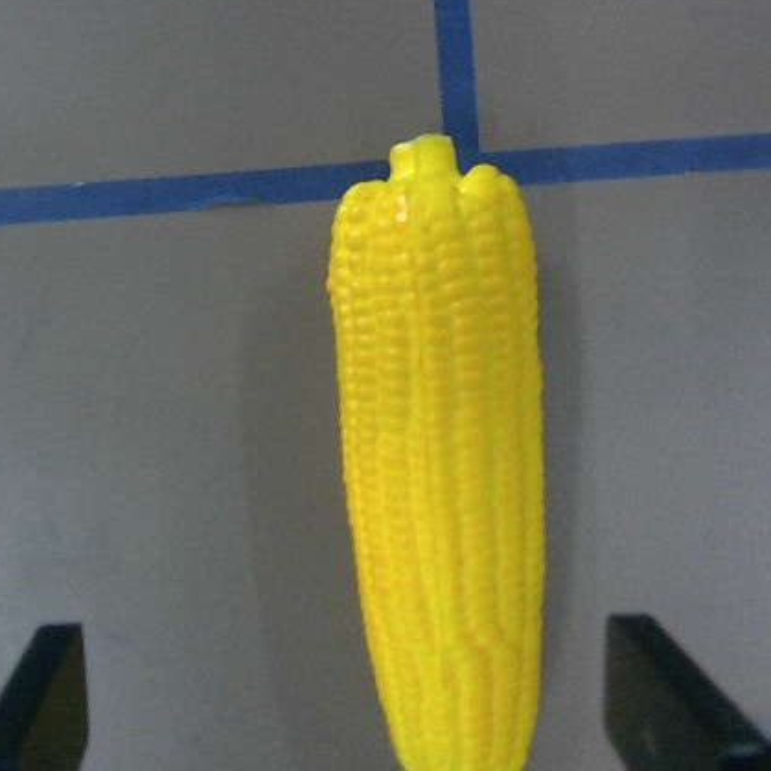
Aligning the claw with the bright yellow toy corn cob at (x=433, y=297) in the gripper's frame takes two centimetres right and six centimetres up.
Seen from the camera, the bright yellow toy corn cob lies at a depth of nineteen centimetres.
